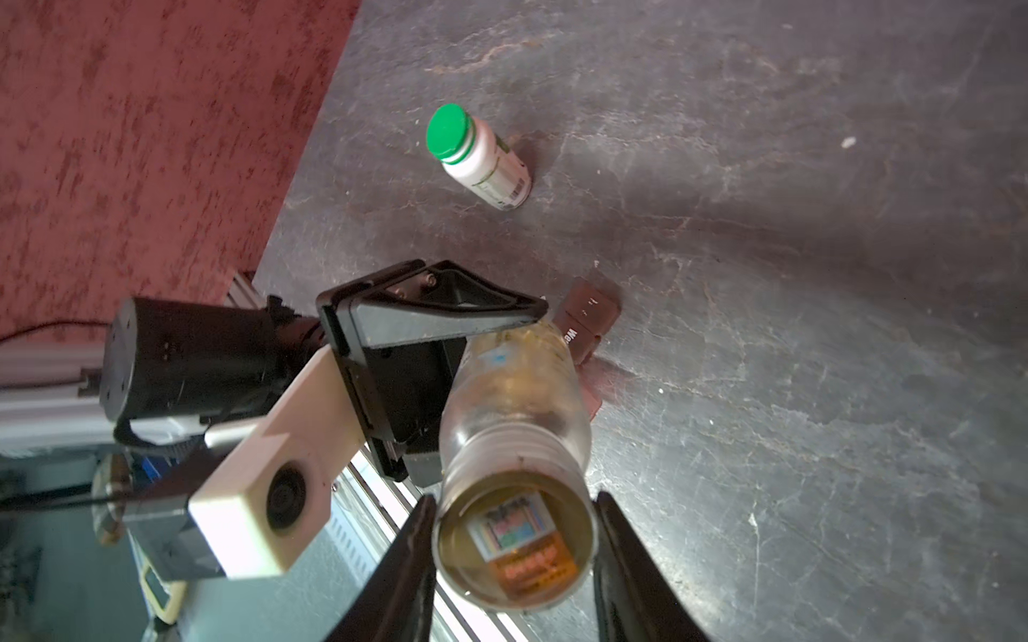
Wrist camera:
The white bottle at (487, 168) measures 1.9 inches across.
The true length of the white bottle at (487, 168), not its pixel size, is 4.3 inches.
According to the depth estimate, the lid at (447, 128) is 11.1 inches from the camera.
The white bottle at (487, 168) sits 12.0 inches from the camera.
